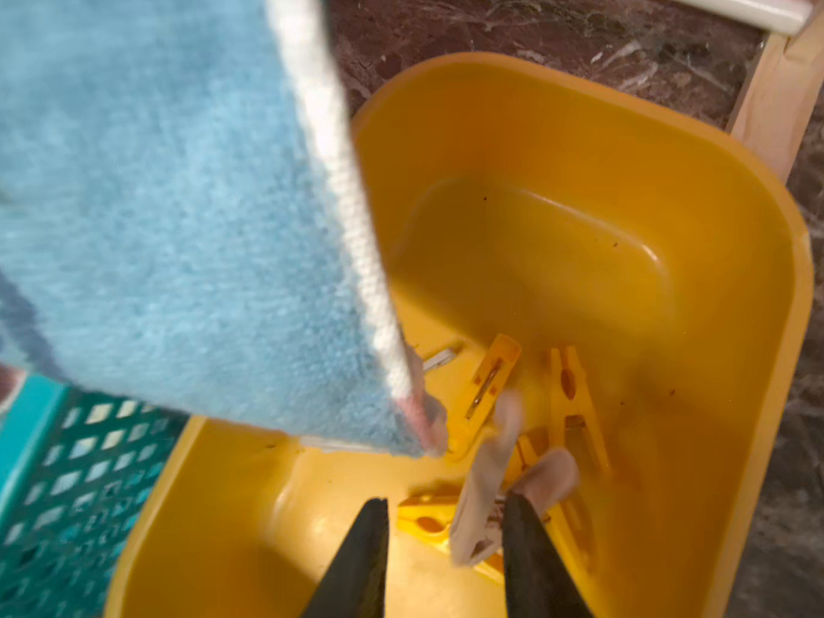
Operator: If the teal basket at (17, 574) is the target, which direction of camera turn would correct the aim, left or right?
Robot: left
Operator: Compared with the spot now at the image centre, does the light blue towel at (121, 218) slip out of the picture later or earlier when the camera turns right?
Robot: earlier
